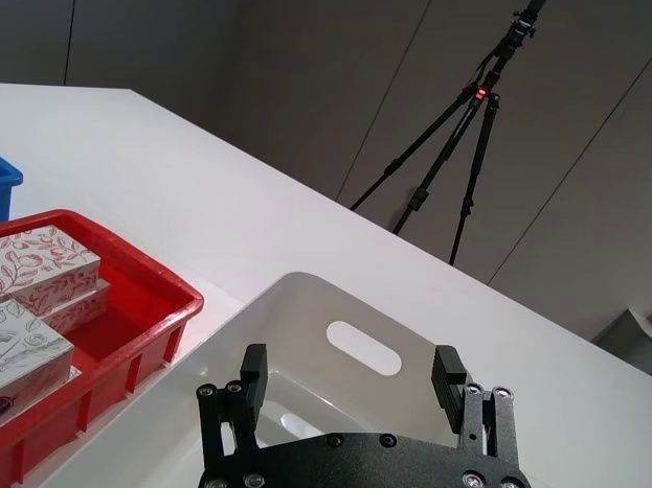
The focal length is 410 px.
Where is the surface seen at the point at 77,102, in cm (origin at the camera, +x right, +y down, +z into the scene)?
(-51.1, -29.1, 84.3)

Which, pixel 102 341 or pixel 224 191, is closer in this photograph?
pixel 102 341

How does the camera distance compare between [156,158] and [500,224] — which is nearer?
[156,158]

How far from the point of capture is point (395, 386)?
1.358 feet

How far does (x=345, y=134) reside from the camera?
1756 millimetres

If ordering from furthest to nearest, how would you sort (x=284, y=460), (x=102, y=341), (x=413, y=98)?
(x=413, y=98)
(x=102, y=341)
(x=284, y=460)

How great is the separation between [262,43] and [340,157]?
1.848 ft

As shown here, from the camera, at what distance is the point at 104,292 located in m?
0.404

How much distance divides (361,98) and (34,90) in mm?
1155

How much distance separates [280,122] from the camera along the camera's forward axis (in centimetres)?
181.4

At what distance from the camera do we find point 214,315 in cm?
52.8

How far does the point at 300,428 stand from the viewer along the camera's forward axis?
16.06 inches

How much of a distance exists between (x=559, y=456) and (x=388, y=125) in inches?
54.28

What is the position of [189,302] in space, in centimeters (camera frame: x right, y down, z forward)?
(-12.7, 5.5, 38.4)

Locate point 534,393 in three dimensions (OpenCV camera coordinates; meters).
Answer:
(0.323, 0.232, 0.629)

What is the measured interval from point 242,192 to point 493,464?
737 mm

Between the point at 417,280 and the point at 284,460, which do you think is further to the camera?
the point at 417,280

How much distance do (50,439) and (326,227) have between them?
0.592m

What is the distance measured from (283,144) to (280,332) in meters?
1.530

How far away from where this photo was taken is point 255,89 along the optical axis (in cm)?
177.9

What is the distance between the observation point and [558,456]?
0.545 metres

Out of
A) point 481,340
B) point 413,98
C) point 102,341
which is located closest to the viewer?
point 102,341

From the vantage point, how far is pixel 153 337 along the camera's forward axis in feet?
1.096
